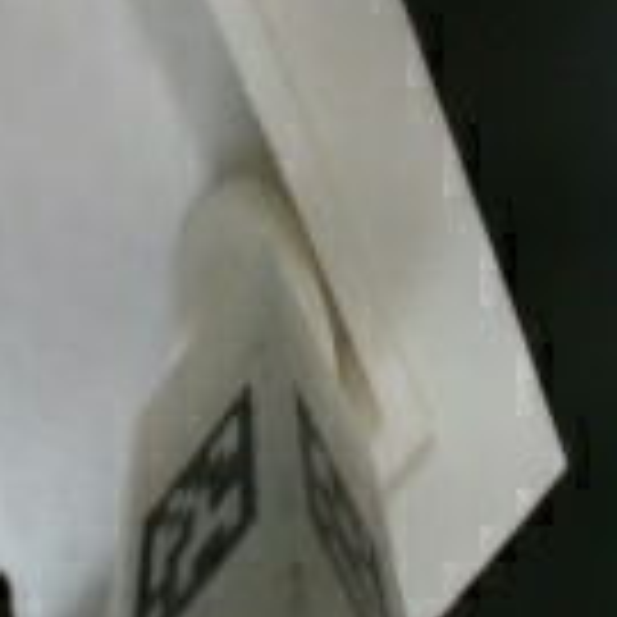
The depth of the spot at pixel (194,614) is 84 mm.
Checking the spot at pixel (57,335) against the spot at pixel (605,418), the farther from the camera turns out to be the spot at pixel (605,418).
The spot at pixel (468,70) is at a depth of 160 mm.
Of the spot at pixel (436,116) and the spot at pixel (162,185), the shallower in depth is the spot at pixel (436,116).
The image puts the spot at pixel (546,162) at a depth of 168 mm.
